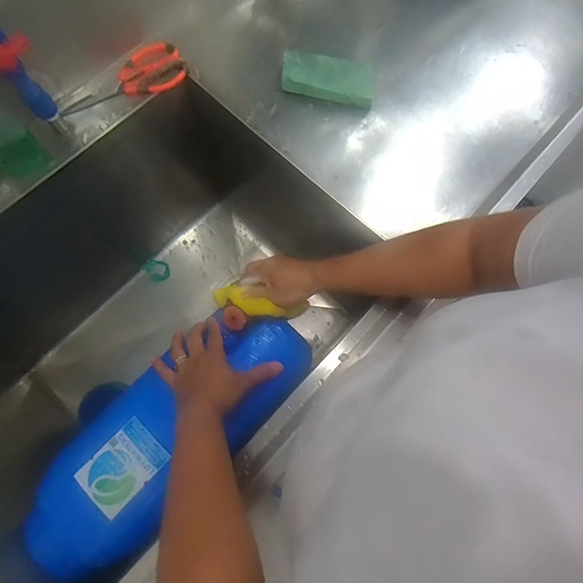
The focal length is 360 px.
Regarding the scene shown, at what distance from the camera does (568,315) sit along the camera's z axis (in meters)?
0.177

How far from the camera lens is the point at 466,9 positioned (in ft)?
2.101

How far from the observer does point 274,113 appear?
0.553 meters

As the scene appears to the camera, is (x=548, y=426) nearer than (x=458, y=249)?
Yes

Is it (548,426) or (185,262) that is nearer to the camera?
(548,426)

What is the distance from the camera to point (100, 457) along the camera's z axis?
1.513ft

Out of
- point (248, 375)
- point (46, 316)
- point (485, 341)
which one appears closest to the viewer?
point (485, 341)

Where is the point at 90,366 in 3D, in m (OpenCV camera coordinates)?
(-0.456, 0.170, 0.824)

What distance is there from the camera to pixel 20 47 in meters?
0.395

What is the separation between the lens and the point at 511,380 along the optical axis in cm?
17.3

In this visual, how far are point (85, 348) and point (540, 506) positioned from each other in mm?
881

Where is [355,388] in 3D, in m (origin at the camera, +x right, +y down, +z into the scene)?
(0.057, 0.087, 0.324)

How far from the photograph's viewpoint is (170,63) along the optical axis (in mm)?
551

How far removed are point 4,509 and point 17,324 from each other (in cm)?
36.2

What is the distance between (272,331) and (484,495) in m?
0.383

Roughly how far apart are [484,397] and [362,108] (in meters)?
0.511

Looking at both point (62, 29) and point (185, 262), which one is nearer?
point (62, 29)

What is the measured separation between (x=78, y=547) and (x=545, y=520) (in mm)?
536

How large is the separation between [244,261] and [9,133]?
1.677 feet

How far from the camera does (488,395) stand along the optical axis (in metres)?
0.176

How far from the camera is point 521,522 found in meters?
0.143

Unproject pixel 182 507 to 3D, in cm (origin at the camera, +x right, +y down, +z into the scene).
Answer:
(-9.2, 18.2, 30.6)

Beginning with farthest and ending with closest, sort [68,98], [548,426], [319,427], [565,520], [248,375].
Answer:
[68,98], [248,375], [319,427], [548,426], [565,520]
